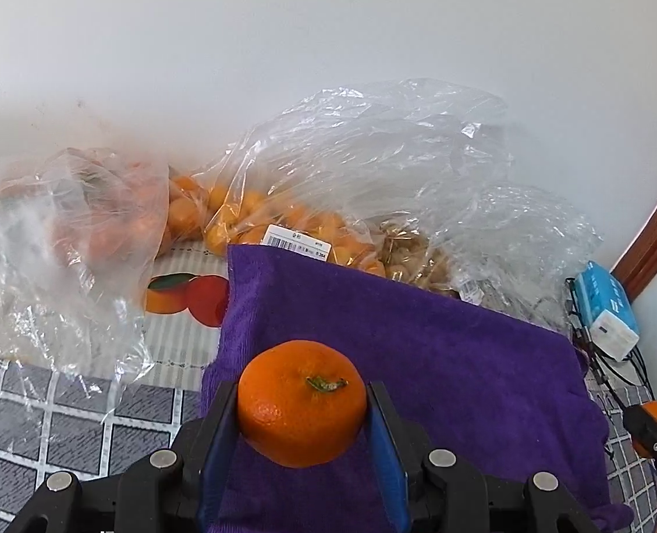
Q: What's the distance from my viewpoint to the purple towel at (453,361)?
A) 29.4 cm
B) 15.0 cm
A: A) 29.4 cm
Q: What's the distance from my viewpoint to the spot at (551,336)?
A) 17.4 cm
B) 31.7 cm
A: B) 31.7 cm
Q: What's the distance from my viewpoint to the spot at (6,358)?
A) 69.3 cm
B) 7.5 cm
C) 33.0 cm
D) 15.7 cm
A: D) 15.7 cm
